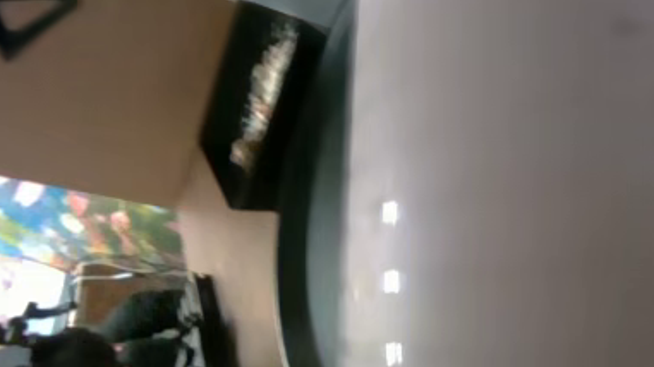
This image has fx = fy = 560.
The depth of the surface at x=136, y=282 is 106.7 inches.
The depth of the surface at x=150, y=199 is 40.5 inches.
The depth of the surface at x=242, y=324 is 22.3 inches.
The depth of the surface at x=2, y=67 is 34.3 inches.
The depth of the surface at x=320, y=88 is 18.9 inches.
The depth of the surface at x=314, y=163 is 18.8 inches.
